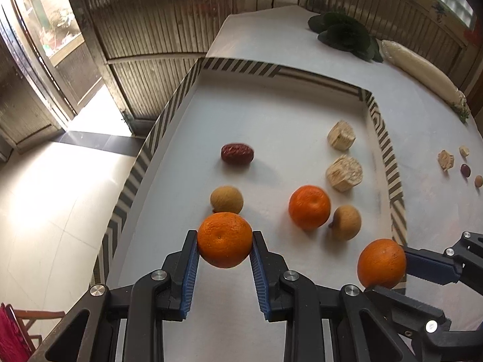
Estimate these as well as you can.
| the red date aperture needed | 20 mm |
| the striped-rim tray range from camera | 165 mm |
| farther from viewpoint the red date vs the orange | the red date |
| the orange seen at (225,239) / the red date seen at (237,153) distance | 90 mm |
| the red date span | 29 mm |
